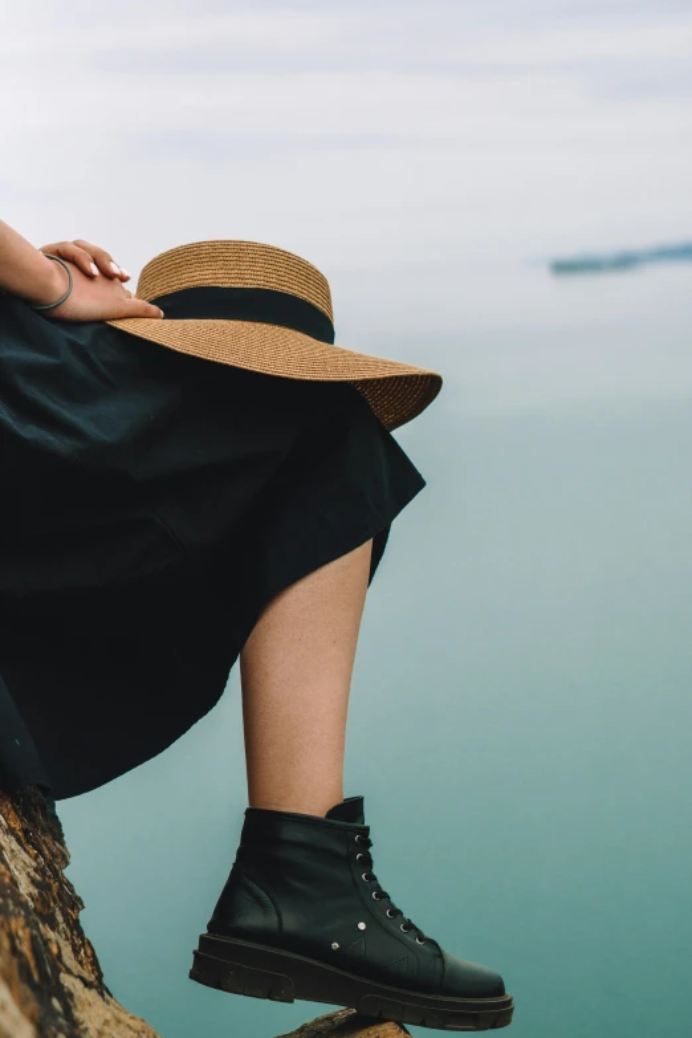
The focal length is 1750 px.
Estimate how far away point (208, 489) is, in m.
1.418
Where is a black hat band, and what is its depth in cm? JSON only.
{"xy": [247, 308], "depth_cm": 158.9}
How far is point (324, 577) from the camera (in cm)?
144.7
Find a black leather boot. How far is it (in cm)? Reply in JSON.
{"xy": [333, 929], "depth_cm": 142.1}
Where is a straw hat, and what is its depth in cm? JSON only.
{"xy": [268, 322], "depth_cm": 158.4}
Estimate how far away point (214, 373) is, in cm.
143.2
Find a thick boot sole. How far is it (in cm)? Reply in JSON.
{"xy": [336, 986], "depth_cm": 141.9}
